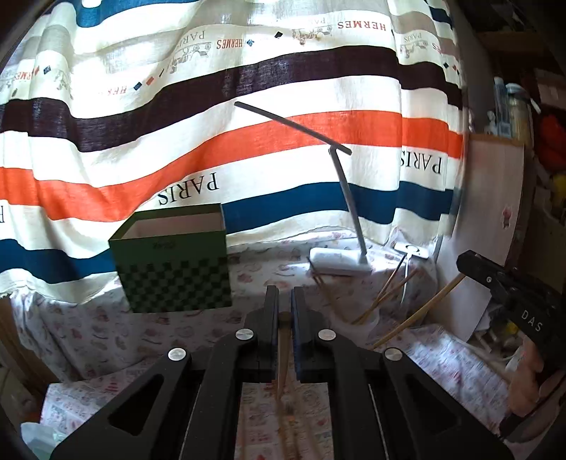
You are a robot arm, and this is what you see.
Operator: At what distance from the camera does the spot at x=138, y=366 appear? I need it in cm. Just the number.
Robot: 31.3
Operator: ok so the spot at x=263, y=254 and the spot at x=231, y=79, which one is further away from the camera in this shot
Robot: spot at x=263, y=254
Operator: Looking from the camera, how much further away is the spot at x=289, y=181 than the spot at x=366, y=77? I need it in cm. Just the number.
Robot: 14.4
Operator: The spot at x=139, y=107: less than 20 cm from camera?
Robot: no
